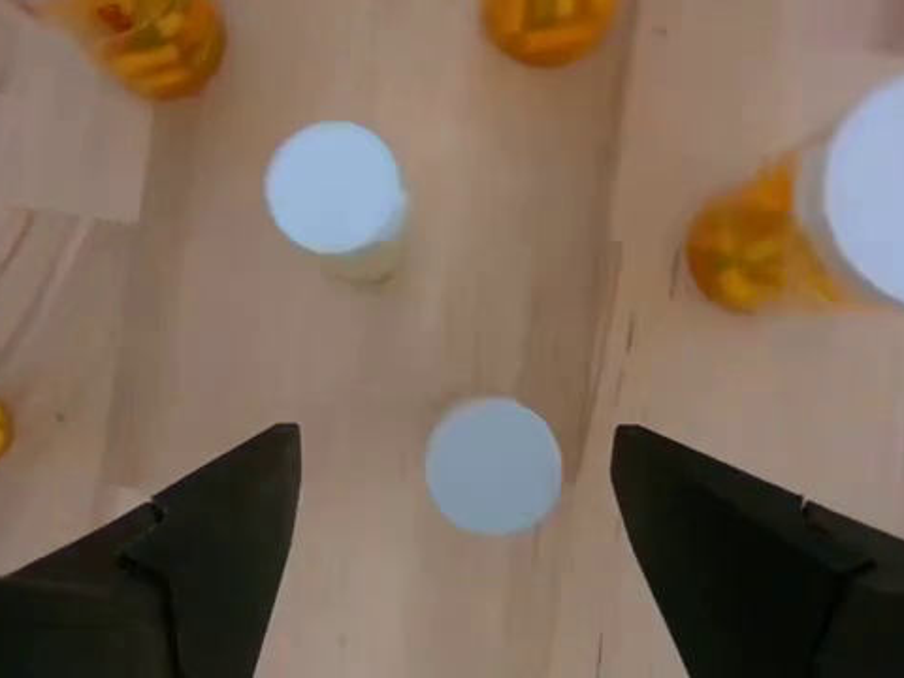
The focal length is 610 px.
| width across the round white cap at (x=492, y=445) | 2.5 cm |
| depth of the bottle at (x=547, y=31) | 16.7 cm |
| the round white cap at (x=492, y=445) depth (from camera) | 11.6 cm |
